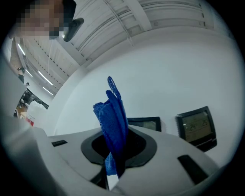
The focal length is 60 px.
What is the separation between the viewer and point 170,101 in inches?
4.49

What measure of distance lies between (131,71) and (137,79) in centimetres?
9.0

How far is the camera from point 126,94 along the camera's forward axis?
0.21m

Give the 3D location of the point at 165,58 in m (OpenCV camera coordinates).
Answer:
(0.208, -0.185, 0.209)

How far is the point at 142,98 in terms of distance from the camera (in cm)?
16.3

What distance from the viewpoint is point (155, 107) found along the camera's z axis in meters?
0.13

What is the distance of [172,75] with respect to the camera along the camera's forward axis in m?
0.15

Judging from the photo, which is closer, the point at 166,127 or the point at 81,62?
the point at 166,127

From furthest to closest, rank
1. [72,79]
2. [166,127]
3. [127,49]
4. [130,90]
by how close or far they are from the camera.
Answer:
[72,79] > [127,49] > [130,90] > [166,127]

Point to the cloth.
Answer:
(112, 121)

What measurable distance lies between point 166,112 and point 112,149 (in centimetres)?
12.5

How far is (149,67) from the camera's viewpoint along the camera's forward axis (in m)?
0.23

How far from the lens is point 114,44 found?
1168 mm

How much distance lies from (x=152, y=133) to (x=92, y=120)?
24.1 centimetres

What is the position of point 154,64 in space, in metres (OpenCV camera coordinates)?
(0.147, -0.147, 0.223)

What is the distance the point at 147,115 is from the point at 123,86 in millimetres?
159

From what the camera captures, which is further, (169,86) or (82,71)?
(82,71)

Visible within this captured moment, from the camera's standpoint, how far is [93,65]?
1.29 m
